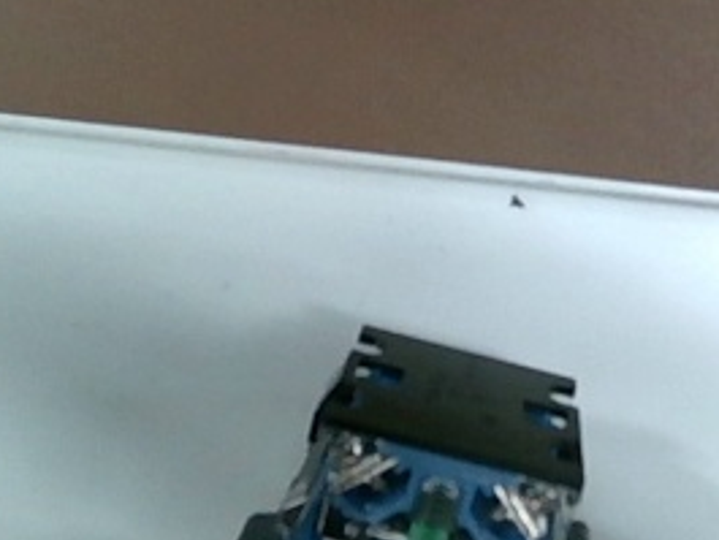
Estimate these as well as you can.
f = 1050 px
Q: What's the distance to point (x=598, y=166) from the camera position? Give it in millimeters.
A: 376 millimeters from the camera.
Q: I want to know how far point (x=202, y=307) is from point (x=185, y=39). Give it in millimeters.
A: I get 251 millimeters.
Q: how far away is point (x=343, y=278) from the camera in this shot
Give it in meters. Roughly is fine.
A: 0.17 meters.
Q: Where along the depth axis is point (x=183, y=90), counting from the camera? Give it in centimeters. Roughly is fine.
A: About 41 centimeters from the camera.
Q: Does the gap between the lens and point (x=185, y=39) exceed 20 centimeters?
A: Yes.
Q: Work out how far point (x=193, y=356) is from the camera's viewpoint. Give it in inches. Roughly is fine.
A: 7 inches.
